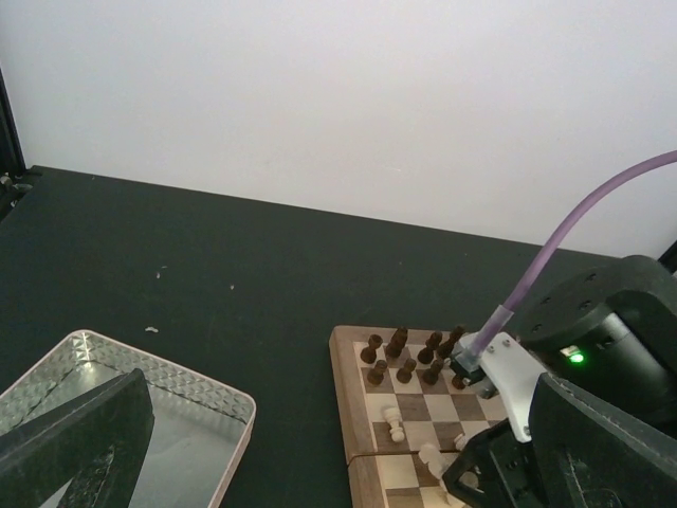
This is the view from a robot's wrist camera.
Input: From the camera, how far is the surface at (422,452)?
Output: 36.8 centimeters
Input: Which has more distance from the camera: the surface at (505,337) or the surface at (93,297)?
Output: The surface at (93,297)
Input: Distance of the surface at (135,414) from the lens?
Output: 8.9 centimeters
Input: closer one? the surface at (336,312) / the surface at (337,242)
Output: The surface at (336,312)
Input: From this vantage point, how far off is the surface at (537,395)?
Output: 9.3 centimeters
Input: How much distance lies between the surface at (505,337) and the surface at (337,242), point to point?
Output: 35.6 centimeters
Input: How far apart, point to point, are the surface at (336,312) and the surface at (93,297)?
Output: 26.9 centimeters
